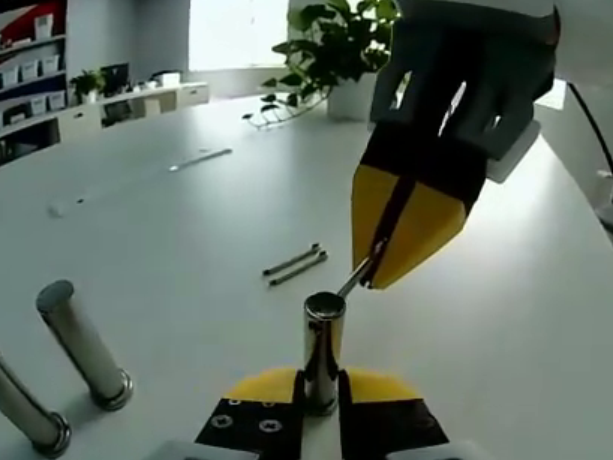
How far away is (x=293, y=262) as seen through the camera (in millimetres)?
229

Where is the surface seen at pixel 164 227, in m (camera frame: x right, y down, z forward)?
(-0.132, -0.003, 0.273)

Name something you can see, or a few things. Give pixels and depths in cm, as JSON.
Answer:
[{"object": "cotter pin", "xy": [355, 274], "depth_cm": 12.8}, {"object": "metal pin", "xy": [322, 345], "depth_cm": 10.7}]

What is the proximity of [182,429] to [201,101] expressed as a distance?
11.039 feet

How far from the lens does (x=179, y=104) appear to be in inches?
110.56

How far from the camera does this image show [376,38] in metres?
0.664

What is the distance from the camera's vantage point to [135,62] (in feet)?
14.376

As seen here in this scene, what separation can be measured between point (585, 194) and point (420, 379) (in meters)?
2.463

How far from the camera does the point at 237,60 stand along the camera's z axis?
126.93 inches

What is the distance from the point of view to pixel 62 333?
91mm

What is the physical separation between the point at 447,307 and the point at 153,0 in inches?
224.72

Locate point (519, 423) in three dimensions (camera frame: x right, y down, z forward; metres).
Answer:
(0.105, 0.096, 0.109)

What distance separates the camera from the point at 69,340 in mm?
94

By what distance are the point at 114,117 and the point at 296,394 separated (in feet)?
14.688

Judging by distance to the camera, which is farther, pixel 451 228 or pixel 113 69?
pixel 113 69

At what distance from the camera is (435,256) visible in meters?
0.241

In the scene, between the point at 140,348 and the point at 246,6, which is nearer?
the point at 140,348

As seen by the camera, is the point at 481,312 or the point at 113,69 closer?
the point at 481,312
